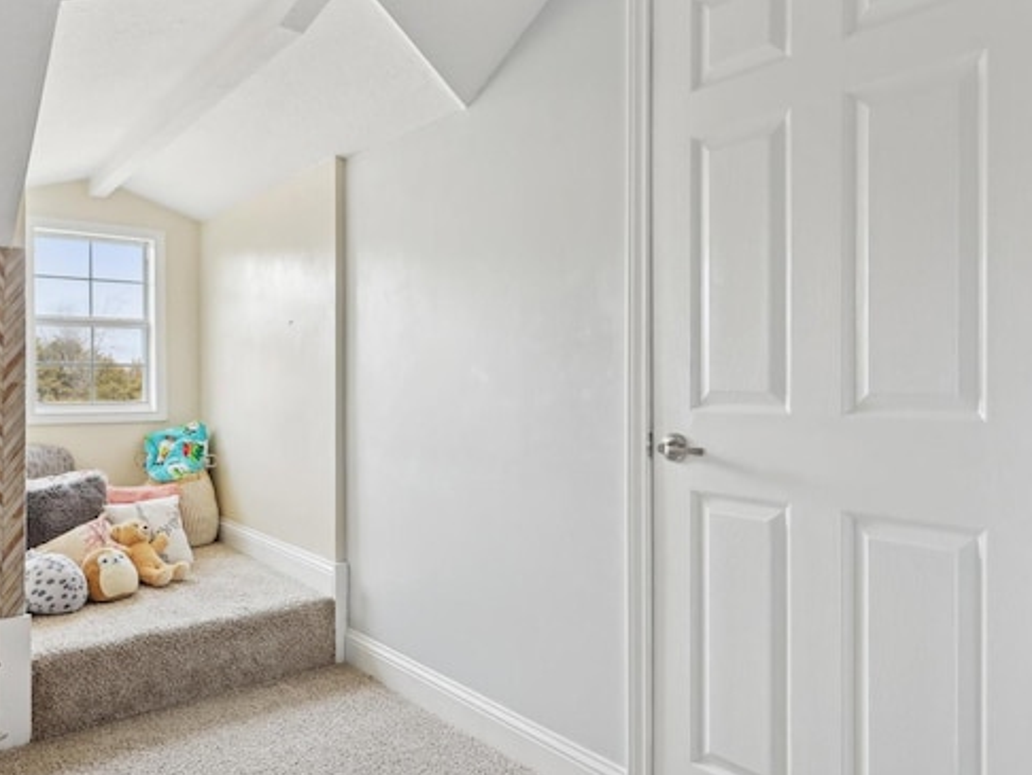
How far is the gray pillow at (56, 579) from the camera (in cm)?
280.1
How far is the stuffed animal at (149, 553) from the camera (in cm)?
319.0
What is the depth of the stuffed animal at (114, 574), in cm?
295.5
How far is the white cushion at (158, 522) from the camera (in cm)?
335.4
